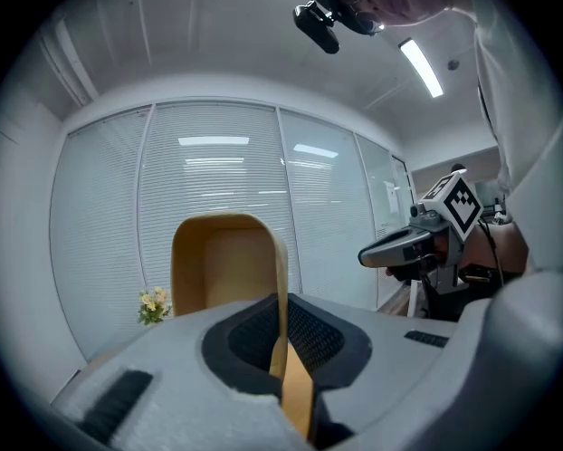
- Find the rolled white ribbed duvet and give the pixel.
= no rolled white ribbed duvet visible
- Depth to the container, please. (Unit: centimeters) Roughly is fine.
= 12
